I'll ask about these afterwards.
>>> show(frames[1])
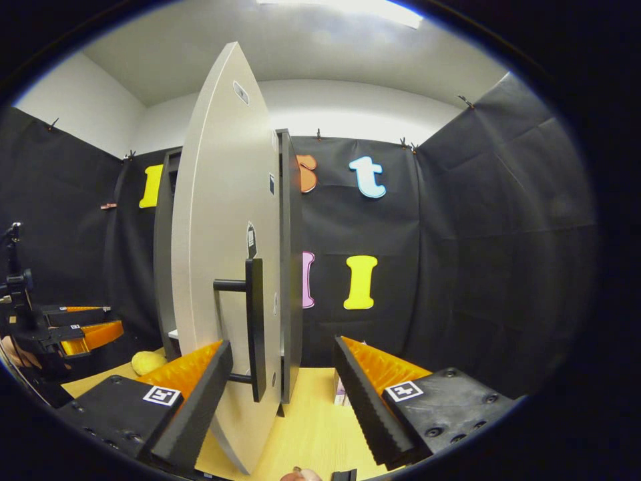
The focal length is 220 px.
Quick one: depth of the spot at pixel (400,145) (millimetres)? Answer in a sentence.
From the lens, the spot at pixel (400,145) is about 1176 millimeters away.

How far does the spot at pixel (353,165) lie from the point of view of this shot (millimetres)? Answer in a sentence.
The z-distance from the camera to the spot at pixel (353,165) is 1100 millimeters.

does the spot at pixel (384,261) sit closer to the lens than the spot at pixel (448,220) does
no

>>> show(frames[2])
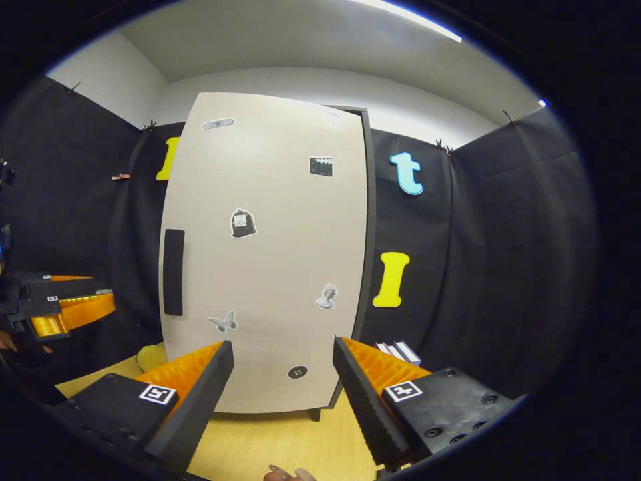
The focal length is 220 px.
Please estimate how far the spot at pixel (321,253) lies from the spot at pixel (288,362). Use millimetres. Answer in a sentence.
As the crow flies, the spot at pixel (321,253) to the spot at pixel (288,362) is 242 millimeters.

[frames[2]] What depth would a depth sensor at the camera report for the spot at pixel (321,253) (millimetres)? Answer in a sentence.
The spot at pixel (321,253) is at a depth of 361 millimeters.

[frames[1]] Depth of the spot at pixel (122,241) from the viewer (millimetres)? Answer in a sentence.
In camera coordinates, the spot at pixel (122,241) has a depth of 833 millimeters.

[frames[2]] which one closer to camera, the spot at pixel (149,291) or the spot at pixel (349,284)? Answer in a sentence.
Of the spot at pixel (149,291) and the spot at pixel (349,284), nearest the camera position is the spot at pixel (349,284).

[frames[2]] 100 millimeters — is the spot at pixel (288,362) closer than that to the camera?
no

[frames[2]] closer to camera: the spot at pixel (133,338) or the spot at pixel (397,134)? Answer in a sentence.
Checking the spot at pixel (133,338) against the spot at pixel (397,134), the one with less depth is the spot at pixel (133,338).

